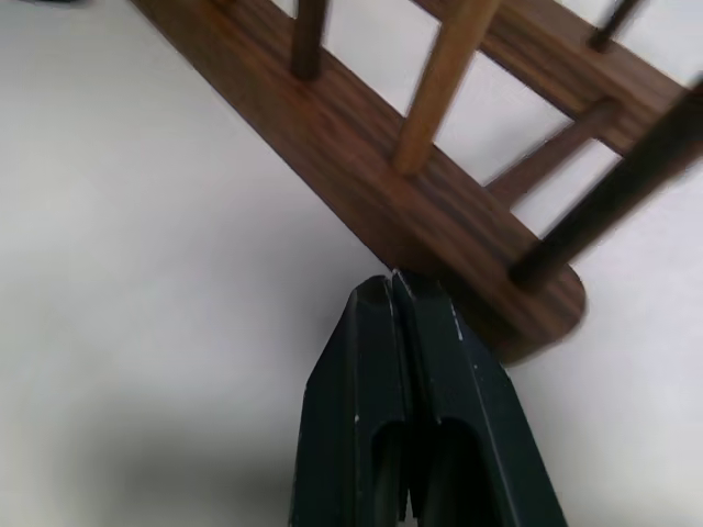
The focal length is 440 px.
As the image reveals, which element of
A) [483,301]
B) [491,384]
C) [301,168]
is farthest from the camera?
[301,168]

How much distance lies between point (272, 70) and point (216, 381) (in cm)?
8.2

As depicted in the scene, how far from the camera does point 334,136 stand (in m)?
0.11

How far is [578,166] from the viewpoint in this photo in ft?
0.48

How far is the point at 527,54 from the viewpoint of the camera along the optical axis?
169mm

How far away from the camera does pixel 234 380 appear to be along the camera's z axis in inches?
3.79

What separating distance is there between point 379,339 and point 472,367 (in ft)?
0.05

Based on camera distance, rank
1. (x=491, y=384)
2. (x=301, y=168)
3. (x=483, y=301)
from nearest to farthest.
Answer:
(x=491, y=384) → (x=483, y=301) → (x=301, y=168)

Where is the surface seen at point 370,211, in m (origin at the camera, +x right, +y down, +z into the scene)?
(0.006, -0.013, 0.105)

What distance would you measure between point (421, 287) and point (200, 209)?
6.7cm

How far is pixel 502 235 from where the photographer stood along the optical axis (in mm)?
98

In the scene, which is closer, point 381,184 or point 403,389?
point 403,389

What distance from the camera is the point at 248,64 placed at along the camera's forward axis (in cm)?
11.8

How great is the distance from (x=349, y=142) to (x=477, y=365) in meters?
0.07

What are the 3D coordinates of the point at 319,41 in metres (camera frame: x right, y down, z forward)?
(-0.007, -0.056, 0.108)

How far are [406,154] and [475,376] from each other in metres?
0.05

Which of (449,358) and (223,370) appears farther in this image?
(223,370)

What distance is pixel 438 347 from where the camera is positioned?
0.215ft

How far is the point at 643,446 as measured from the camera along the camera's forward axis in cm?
9.9

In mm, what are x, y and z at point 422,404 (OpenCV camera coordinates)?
(11, 20, 61)

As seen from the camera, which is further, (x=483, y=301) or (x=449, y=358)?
(x=483, y=301)

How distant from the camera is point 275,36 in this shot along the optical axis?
122 millimetres

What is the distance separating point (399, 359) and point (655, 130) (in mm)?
49
